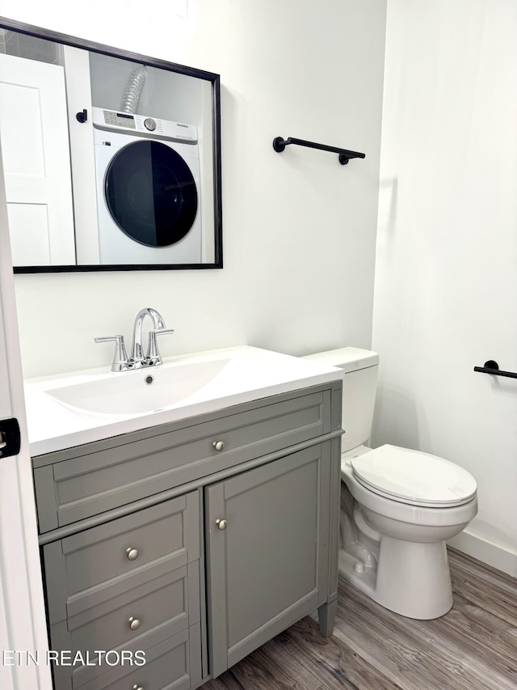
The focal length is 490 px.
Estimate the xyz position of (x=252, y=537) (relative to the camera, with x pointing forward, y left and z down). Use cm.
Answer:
(133, 2, 52)

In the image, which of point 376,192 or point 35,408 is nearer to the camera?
point 35,408

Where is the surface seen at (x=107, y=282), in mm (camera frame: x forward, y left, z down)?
(1478, 455, -187)

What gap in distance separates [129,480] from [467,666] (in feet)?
4.04

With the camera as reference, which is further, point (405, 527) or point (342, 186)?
point (342, 186)

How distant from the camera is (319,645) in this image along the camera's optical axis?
1.59m

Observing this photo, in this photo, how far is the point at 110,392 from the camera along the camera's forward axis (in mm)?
1354

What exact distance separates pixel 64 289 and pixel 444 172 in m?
1.55

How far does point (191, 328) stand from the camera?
66.6 inches

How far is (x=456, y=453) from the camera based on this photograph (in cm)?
211

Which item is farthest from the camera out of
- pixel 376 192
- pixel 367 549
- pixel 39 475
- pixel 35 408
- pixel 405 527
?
pixel 376 192

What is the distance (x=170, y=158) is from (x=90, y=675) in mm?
1393

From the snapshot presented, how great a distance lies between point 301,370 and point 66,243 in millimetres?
764

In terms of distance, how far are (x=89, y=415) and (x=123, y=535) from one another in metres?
0.34

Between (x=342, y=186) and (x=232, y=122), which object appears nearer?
(x=232, y=122)

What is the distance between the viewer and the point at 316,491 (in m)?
1.50

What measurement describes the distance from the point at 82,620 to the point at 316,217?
1601 mm

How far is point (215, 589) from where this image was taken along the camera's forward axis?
125 centimetres

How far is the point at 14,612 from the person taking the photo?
82cm

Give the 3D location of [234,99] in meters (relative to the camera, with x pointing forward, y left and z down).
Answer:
(1.68, 0.08, -0.84)

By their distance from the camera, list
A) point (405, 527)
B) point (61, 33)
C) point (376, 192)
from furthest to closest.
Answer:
point (376, 192)
point (405, 527)
point (61, 33)

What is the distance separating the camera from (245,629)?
53.2 inches

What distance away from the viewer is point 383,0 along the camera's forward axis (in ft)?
6.91
